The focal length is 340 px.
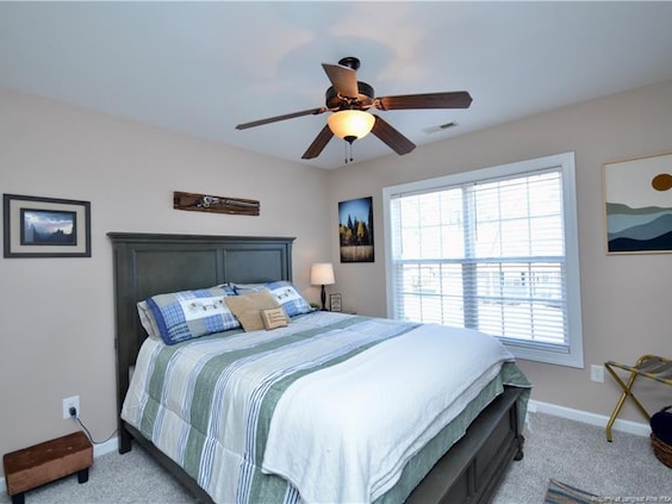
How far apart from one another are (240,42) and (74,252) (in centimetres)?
187

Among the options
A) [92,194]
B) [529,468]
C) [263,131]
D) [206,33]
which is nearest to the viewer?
[206,33]

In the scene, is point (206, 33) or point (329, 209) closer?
point (206, 33)

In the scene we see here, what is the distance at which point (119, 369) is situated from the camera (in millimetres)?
2602

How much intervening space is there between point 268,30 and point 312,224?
2677mm

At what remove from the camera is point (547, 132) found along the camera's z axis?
114 inches

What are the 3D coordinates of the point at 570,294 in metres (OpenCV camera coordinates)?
(1.92, 0.35, 2.79)

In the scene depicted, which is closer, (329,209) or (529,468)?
(529,468)

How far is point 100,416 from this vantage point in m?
2.55

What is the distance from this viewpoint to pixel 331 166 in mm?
4375

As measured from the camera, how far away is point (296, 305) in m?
3.22

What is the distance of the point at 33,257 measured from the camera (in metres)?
2.31

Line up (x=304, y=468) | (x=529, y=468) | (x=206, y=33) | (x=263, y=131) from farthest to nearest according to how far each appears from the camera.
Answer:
(x=263, y=131)
(x=529, y=468)
(x=206, y=33)
(x=304, y=468)

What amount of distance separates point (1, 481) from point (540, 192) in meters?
4.37

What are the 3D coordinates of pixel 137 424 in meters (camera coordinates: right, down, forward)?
(-1.33, 1.16, 2.31)

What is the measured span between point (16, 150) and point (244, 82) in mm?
1570

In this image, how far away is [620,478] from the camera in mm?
2052

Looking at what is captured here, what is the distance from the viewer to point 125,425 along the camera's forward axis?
8.24 ft

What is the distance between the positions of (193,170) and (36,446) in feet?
7.60

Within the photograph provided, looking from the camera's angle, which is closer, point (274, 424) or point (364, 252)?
point (274, 424)

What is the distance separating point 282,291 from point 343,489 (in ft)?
7.27

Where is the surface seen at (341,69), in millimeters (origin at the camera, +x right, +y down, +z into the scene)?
(24, -789, 1483)

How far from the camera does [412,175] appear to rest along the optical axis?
3752 mm
